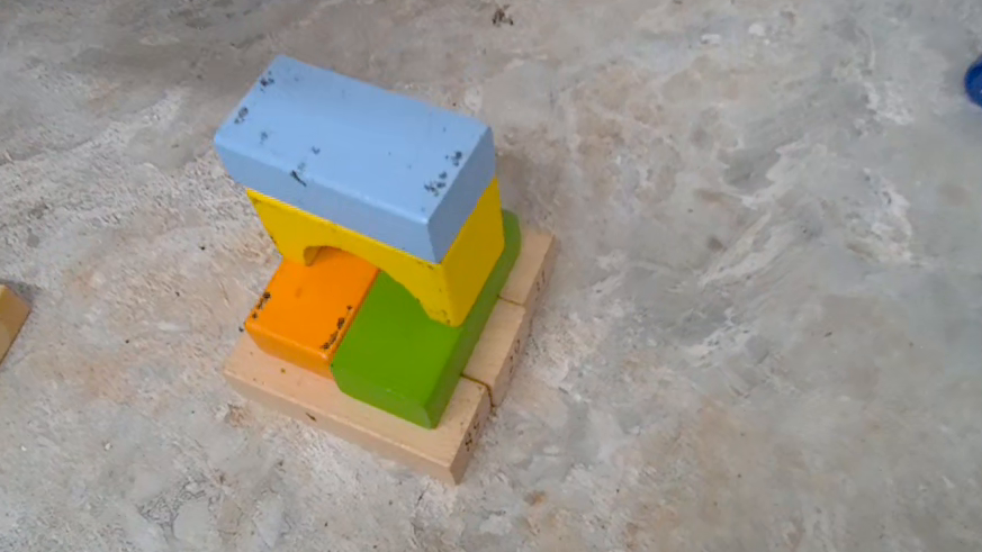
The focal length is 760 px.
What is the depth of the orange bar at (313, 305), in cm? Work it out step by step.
Physical size ≈ 2.6 cm
Edge pixels: (268, 284), (349, 322)
Apparent size = √((349 − 268)² + (322 − 284)²) = 89 px
Depth = focal length × physical size / apparent size = 760 × 2.6 / 89 = 22.2 cm
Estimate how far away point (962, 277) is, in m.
0.217
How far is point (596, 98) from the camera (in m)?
0.266
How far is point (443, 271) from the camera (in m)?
0.178
